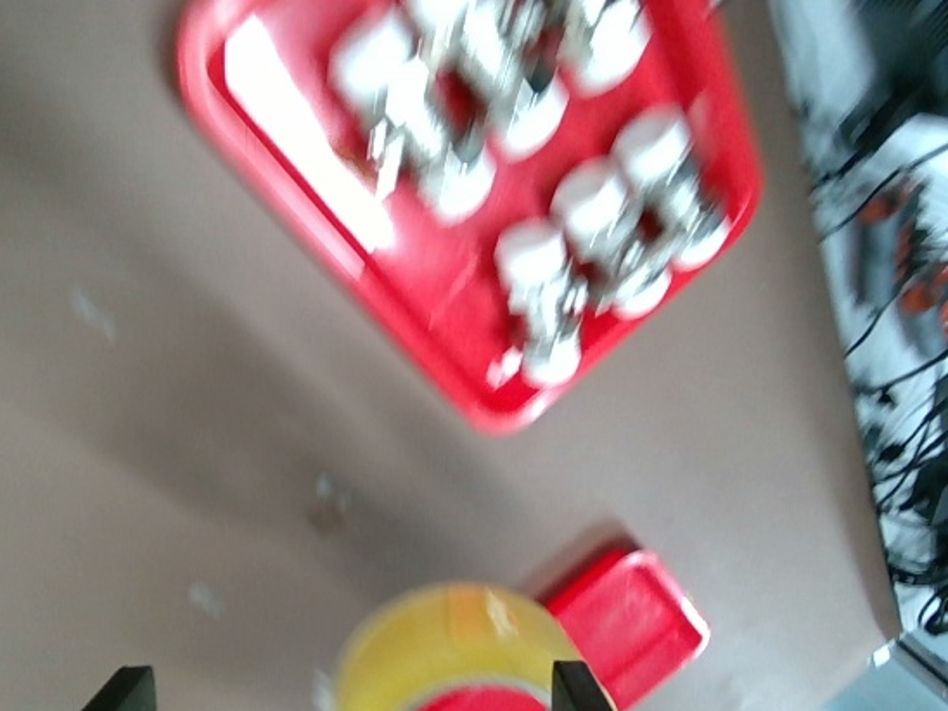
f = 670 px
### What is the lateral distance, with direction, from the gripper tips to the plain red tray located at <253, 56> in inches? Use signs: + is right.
-2.5

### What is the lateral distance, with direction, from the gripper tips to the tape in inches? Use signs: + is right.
1.2

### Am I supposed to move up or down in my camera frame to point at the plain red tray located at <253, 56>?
up

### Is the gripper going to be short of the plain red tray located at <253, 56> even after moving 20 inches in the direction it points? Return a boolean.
False

